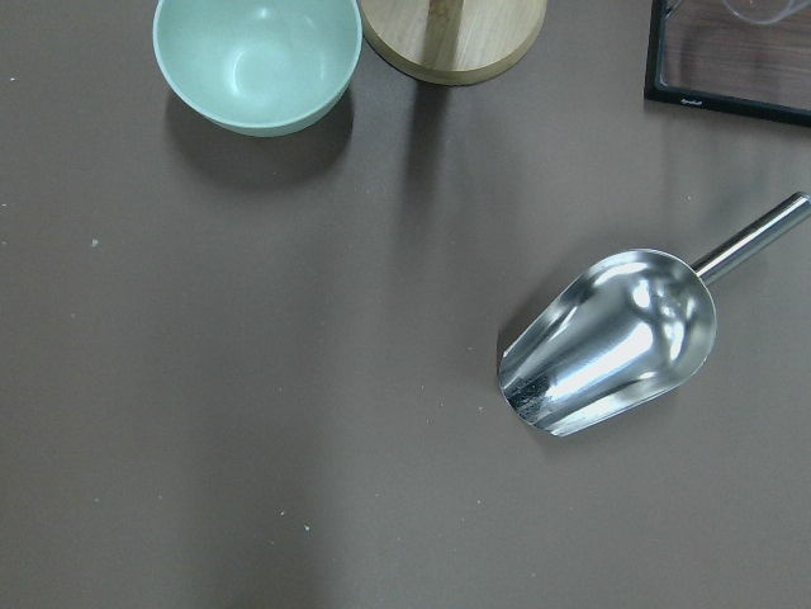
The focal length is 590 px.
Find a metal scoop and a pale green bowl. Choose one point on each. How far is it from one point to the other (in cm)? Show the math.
Metal scoop: pixel (608, 335), depth ≈ 40.2 cm
Pale green bowl: pixel (259, 58), depth ≈ 42.5 cm
Gap in the image plane ≈ 31.6 cm
Depth gap = 42.5 - 40.2 = 2.3 cm
Straight-line distance = sqrt(gap in the image plane^2 + depth gap^2) = sqrt(31.6^2 + 2.3^2) = 31.7 cm
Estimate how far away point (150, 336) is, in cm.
40.5
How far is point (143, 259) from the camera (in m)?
0.41
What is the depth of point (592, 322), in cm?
40.1
